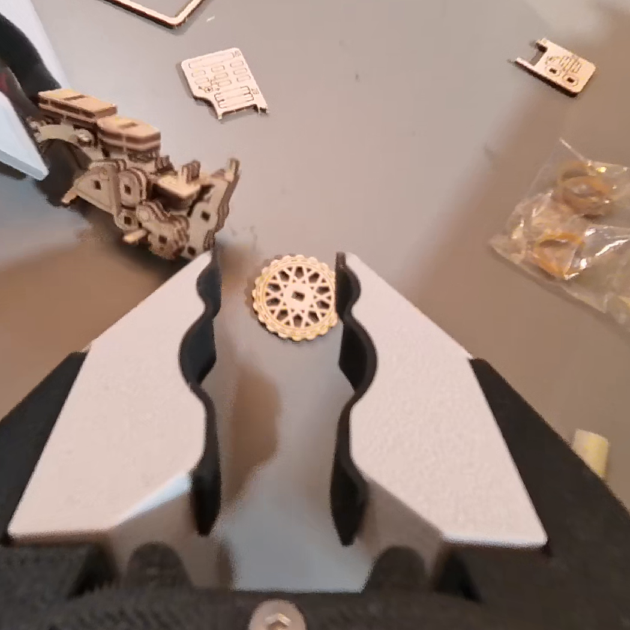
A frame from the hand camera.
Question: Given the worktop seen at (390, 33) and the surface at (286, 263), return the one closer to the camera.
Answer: The surface at (286, 263).

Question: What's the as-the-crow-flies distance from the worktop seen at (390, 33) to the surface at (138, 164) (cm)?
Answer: Approximately 15.0 centimetres.

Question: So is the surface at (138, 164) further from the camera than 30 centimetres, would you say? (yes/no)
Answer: No.

